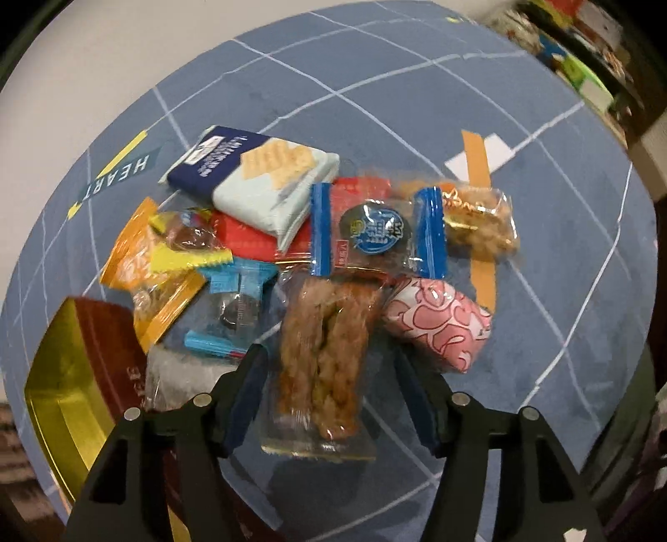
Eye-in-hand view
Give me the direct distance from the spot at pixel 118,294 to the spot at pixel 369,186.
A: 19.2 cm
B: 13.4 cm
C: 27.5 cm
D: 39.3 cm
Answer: A
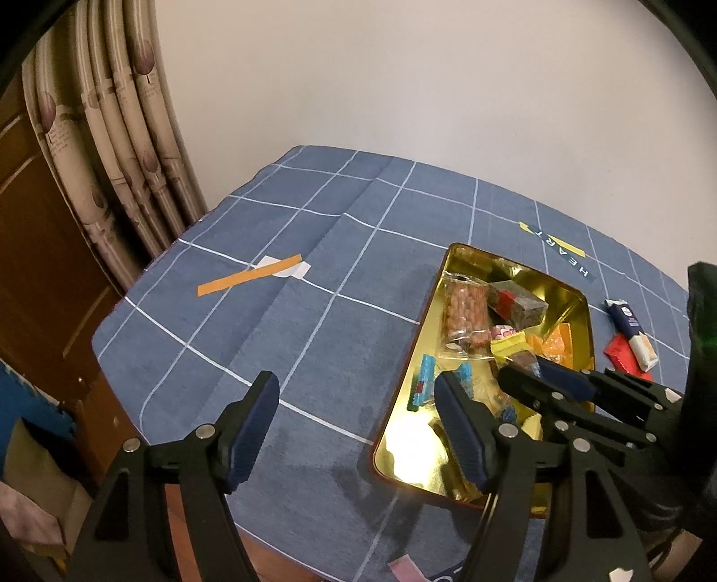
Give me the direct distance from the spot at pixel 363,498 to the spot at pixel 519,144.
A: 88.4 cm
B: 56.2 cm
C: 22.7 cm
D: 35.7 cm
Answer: B
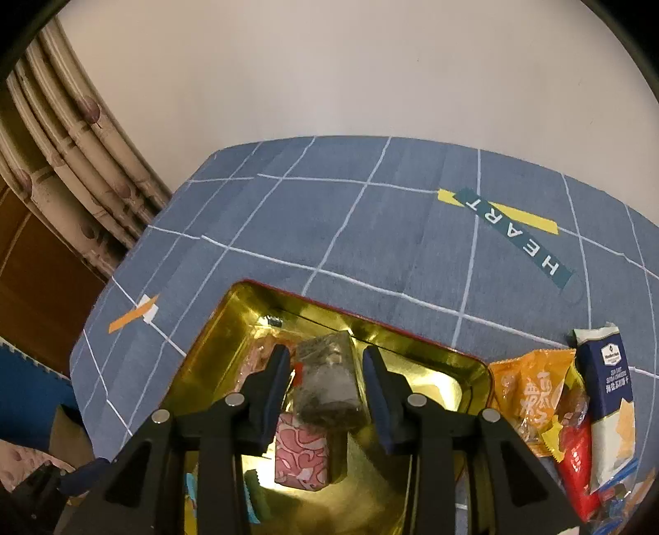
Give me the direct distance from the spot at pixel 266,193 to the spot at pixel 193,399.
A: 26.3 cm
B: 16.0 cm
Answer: A
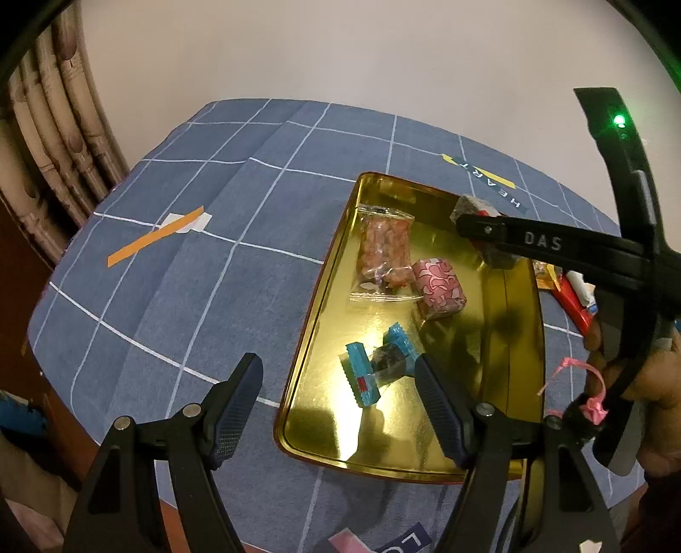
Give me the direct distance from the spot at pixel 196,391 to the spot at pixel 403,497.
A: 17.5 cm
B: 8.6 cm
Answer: A
